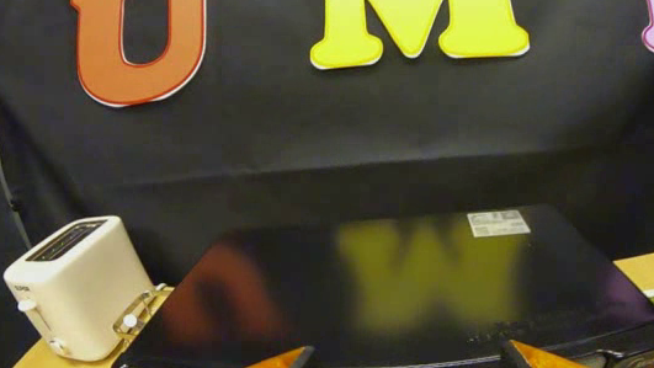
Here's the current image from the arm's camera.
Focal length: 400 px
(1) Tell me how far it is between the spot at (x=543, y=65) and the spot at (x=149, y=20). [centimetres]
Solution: 64.6 centimeters
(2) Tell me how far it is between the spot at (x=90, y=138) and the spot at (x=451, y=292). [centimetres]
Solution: 67.7 centimeters
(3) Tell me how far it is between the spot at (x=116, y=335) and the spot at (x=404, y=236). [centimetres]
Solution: 43.0 centimeters
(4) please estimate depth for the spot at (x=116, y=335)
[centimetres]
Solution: 44.3 centimeters
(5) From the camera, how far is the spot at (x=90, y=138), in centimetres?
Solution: 62.3 centimeters
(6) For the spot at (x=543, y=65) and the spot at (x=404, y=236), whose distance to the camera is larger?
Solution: the spot at (x=543, y=65)
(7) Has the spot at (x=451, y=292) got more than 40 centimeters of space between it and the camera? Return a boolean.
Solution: false
